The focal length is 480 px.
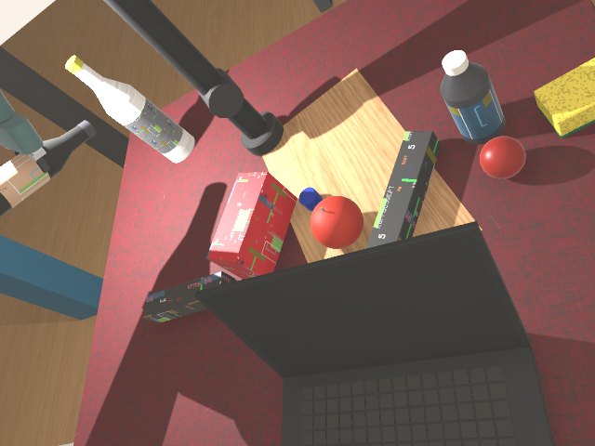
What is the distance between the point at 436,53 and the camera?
83.1 cm

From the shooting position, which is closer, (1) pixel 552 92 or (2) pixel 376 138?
(1) pixel 552 92

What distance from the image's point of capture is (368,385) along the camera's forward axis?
24.46 inches

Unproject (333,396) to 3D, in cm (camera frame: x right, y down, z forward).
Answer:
(4.7, 23.0, 64.1)

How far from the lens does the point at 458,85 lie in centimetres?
62.0

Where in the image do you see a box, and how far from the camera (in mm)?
(253, 226), 765 mm

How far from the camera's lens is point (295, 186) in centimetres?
87.2

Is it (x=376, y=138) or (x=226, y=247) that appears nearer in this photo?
(x=226, y=247)

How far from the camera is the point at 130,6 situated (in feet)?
2.29

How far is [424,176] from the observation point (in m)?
0.70

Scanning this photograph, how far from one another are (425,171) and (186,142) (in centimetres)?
59.2

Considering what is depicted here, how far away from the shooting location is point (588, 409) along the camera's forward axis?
49.8 cm

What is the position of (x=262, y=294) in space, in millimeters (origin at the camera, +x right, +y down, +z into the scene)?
(-40, 82, 555)

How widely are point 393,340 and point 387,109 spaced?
42.6cm

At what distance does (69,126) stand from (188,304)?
4.749 feet

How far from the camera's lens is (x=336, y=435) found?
0.61 m

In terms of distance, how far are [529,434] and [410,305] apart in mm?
180

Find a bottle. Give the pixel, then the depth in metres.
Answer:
[471, 98], 0.625 metres

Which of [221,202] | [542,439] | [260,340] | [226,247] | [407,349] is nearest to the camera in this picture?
[542,439]
